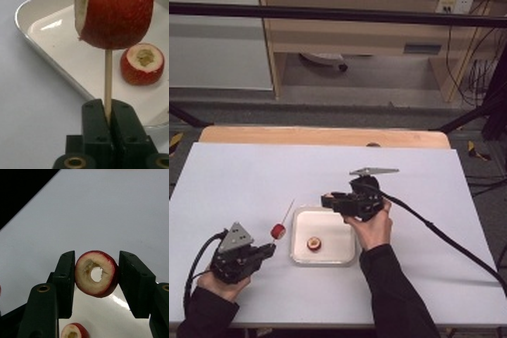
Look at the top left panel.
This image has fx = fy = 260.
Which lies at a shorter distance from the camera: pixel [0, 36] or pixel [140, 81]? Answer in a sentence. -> Pixel [140, 81] is closest.
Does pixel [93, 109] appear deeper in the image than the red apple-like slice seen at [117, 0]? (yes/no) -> yes
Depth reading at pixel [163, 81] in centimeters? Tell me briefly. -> About 20.2 cm.
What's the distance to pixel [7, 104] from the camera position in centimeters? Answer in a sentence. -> It's about 17.7 cm away.
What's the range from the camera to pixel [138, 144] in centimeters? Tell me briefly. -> 7.5 cm, roughly.
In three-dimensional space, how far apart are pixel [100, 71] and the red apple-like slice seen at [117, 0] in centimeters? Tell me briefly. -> Estimated: 12.4 cm.
